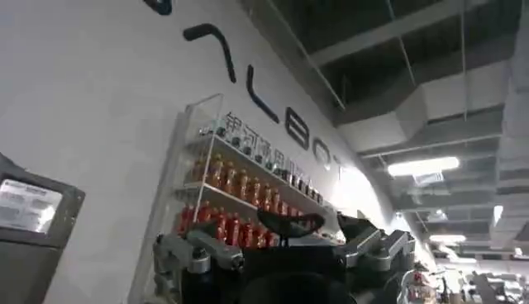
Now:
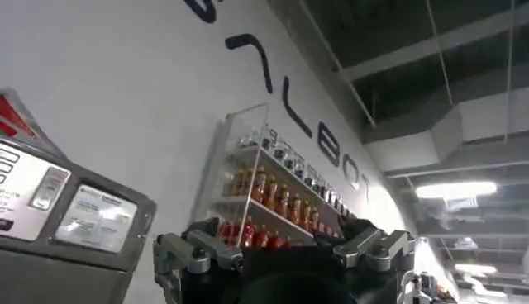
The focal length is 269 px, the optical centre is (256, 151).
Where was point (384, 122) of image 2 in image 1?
[354, 105]
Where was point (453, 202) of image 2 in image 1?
[422, 178]
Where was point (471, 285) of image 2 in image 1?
[446, 254]
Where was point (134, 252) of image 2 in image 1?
[63, 232]
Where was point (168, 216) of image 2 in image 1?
[130, 205]
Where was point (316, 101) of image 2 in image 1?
[283, 87]
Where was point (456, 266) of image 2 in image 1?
[431, 237]
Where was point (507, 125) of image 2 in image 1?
[466, 103]
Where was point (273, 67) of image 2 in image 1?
[235, 56]
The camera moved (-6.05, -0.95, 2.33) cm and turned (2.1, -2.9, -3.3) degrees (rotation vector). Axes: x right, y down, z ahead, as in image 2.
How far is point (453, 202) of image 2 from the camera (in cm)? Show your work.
Same point in image 1: (422, 178)
Lens distortion: small
With the camera's turn undone = (422, 178) rotated by (-2.1, 2.9, 3.3) degrees = (440, 199)
Shift in x = 440 - 453 = -13 px
Pixels from centre = 440 - 256 = 184 px
Depth = (focal length * move right - pixels from centre * move ahead) / shift = (269 * (-6.05) - 184 * 2.33) / (-13) = (-1627.45 - 428.72) / (-13) = -2056.17 / (-13) = 158.2 cm
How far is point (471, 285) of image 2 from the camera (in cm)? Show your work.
Same point in image 1: (446, 254)
Lens distortion: small
With the camera's turn undone = (446, 254) rotated by (-2.1, 2.9, 3.3) degrees = (463, 282)
Shift in x = 463 - 471 = -8 px, too small to triangulate
Estimated depth ≈ 202.9 cm
